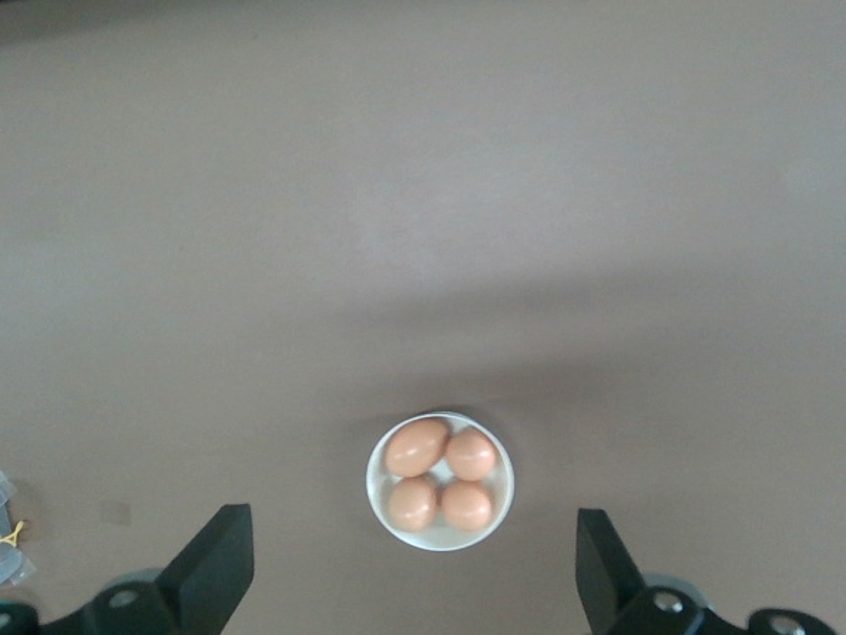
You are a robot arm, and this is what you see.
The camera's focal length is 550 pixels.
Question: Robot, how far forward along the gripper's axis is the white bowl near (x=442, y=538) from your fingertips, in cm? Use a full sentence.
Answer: Looking down the gripper's axis, the fingertips are behind the white bowl near (x=442, y=538) by 28.2 cm.

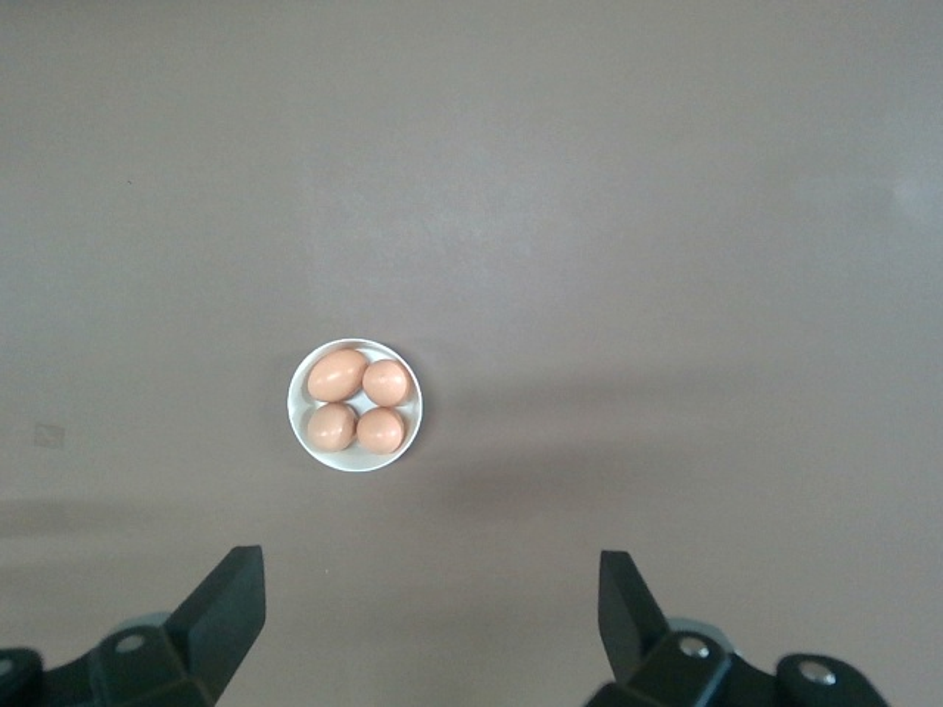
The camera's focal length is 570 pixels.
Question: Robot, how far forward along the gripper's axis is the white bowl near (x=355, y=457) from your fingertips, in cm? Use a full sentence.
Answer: Looking down the gripper's axis, the fingertips are behind the white bowl near (x=355, y=457) by 34.4 cm.

